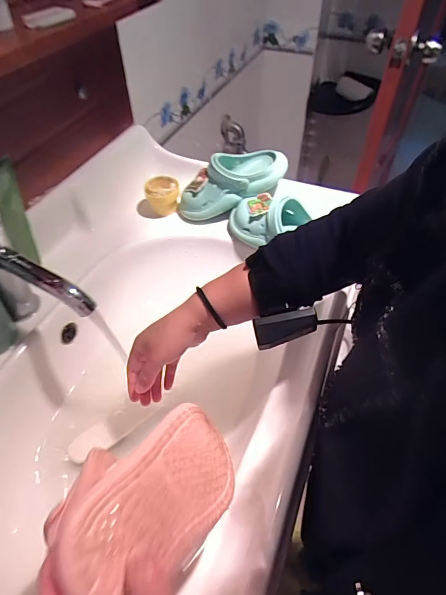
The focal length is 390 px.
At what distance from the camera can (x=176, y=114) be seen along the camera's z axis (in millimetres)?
943

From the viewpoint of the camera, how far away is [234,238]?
2.193 ft

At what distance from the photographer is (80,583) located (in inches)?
8.29

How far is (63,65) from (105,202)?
251 millimetres

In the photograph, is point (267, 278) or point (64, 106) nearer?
point (267, 278)

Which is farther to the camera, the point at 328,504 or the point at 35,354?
the point at 35,354

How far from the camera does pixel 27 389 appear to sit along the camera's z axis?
50.0cm

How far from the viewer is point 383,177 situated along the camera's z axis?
1493 millimetres

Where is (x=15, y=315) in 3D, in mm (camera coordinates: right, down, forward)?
(-276, 25, 514)

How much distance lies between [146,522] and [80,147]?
635 millimetres

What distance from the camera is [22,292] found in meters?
0.515

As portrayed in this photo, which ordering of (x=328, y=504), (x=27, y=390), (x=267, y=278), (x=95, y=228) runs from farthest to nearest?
(x=95, y=228), (x=27, y=390), (x=267, y=278), (x=328, y=504)

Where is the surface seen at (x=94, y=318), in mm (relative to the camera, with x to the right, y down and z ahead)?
(-146, 23, 440)

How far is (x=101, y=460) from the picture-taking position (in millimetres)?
336

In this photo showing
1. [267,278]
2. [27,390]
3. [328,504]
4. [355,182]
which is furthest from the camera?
[355,182]

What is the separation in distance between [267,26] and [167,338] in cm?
134.6

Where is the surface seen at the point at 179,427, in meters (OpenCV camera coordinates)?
(-0.035, 0.105, 0.311)

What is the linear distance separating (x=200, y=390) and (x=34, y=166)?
1.609 ft

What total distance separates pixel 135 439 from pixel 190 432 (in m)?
0.258

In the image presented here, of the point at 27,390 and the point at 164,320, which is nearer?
the point at 164,320

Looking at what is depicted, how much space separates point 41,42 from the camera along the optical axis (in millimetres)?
402

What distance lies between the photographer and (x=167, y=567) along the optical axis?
0.773 feet

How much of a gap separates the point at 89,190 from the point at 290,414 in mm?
481
